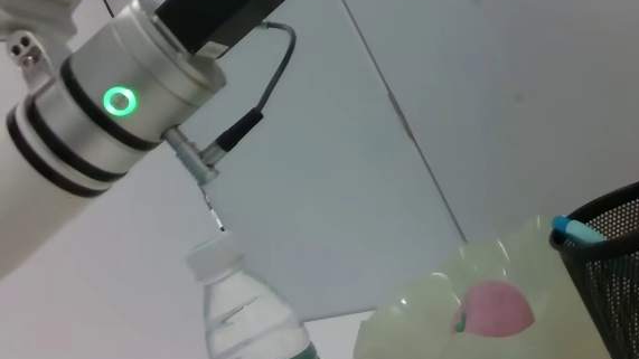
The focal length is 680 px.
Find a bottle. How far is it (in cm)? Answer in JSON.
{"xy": [257, 337], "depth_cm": 39.9}
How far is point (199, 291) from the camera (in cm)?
90.2
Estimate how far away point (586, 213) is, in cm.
37.7
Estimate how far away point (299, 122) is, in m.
0.76
